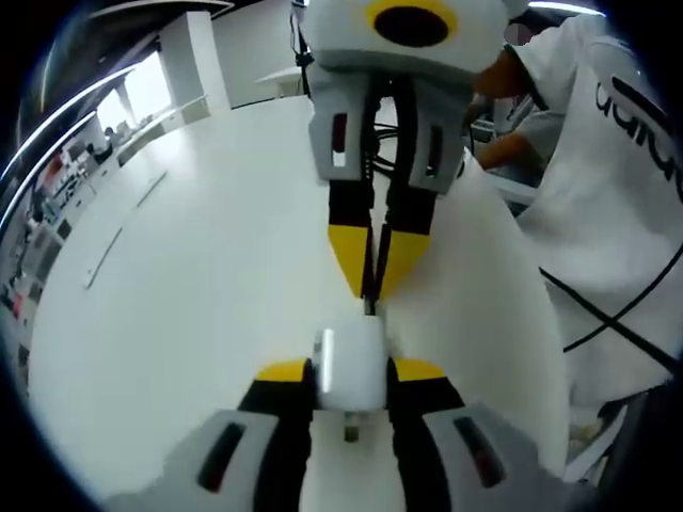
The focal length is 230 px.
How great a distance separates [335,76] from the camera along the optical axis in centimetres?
8.1

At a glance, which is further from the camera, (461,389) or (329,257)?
(329,257)

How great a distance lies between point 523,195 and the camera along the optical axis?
35.0 centimetres

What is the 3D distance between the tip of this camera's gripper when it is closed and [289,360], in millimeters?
36

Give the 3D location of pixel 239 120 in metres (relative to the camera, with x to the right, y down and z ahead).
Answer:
(-0.288, -0.365, 0.478)

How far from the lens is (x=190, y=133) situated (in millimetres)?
509

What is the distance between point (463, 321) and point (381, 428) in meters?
0.087

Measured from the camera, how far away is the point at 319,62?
74 mm

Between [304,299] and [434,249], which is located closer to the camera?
[304,299]

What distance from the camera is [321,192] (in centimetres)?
22.6

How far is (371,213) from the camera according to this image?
20.0 centimetres

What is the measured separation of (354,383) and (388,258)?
6.5cm

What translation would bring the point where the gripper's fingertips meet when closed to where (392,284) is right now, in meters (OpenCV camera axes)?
(0.029, -0.034, 0.000)

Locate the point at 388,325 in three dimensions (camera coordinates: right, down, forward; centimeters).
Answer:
(2.7, 4.5, 13.7)

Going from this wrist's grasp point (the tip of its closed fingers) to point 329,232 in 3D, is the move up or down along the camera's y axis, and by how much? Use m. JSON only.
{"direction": "up", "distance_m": 0.062}

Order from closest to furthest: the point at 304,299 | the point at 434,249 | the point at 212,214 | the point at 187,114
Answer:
the point at 304,299, the point at 434,249, the point at 212,214, the point at 187,114

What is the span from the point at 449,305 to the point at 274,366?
4.61 inches

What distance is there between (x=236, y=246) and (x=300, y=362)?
135 mm

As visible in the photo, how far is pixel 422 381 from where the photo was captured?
0.245 feet

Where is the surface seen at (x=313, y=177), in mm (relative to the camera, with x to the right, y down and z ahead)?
(-38, -89, 245)

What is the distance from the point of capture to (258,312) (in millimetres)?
147

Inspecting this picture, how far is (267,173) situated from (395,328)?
0.778 feet

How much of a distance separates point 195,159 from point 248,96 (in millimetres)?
4873

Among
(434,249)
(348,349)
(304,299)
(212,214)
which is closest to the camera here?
(348,349)

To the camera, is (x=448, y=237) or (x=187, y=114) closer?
(x=448, y=237)

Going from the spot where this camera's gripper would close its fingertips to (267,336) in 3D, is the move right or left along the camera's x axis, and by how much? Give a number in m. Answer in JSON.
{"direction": "left", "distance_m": 0.050}

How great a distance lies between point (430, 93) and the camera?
8.1 cm
